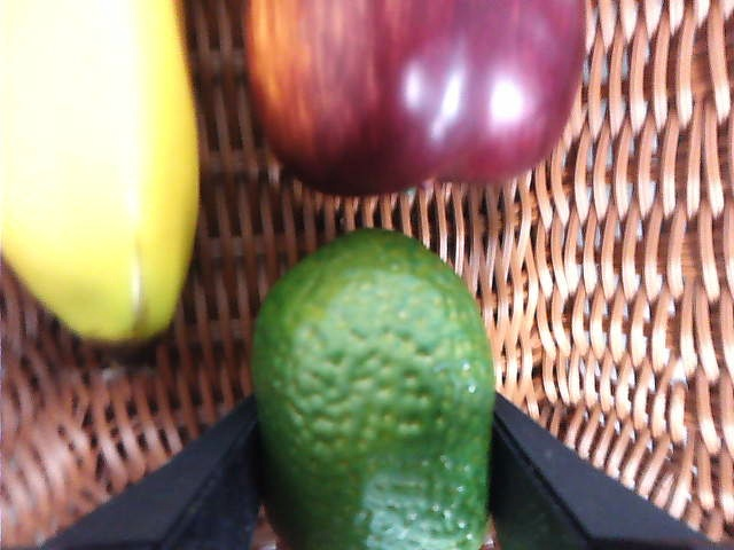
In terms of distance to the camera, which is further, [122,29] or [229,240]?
[229,240]

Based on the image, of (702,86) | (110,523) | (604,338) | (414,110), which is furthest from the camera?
(604,338)

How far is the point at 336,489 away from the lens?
0.286 ft

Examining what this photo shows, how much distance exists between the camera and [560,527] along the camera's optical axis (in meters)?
0.075

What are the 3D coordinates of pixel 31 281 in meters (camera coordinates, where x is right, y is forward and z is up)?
(-0.064, 0.098, -0.001)

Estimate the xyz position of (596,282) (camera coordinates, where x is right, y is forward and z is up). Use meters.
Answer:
(0.062, 0.147, -0.002)

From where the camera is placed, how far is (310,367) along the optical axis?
0.087m

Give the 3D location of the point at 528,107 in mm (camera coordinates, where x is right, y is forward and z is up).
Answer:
(28, 96, 31)

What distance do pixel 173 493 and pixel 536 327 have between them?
0.372 ft

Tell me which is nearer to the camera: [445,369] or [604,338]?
[445,369]

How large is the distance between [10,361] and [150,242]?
0.065m

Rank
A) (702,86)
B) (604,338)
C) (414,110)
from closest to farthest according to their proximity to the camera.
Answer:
1. (414,110)
2. (702,86)
3. (604,338)

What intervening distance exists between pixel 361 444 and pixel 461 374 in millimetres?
20

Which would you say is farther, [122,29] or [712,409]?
[712,409]

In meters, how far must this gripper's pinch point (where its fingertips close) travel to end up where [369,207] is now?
0.055

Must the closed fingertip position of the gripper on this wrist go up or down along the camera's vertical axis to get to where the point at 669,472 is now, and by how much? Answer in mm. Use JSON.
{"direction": "down", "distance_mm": 22}

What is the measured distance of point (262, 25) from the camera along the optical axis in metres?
0.094

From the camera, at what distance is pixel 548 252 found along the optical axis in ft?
0.506

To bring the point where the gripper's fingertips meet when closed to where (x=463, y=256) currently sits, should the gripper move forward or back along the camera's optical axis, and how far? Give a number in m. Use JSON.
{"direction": "forward", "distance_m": 0.036}

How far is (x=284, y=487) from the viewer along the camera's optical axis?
0.093 meters

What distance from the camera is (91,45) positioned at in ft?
0.294

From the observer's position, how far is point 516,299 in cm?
15.9

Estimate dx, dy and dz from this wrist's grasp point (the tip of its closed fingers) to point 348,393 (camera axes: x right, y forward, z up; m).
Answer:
(-0.005, -0.038, 0.010)

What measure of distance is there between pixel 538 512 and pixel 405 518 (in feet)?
0.070

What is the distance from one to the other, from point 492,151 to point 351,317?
43 mm

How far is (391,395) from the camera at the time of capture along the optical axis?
85 millimetres

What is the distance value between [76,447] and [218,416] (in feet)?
0.121
